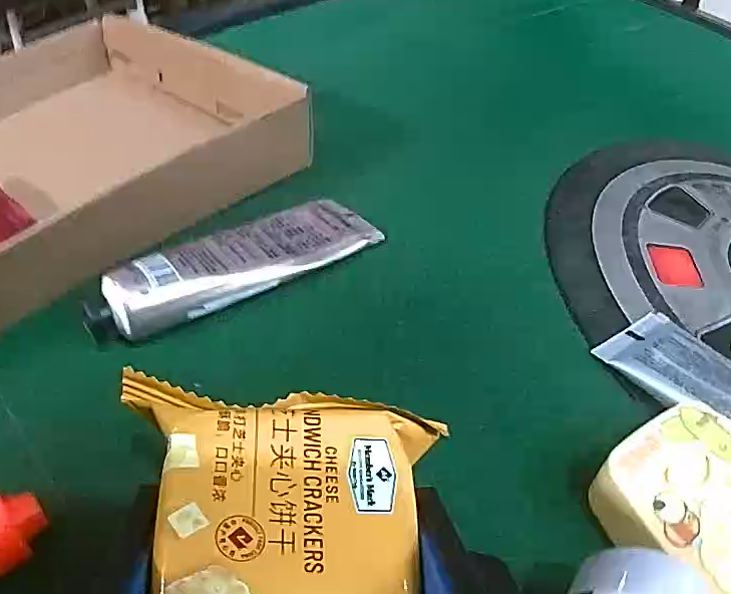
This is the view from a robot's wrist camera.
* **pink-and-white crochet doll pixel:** pink-and-white crochet doll not visible
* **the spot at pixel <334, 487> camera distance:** 10.1 centimetres
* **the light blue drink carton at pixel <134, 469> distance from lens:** not in frame
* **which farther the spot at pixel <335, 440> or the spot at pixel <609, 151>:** the spot at pixel <609, 151>
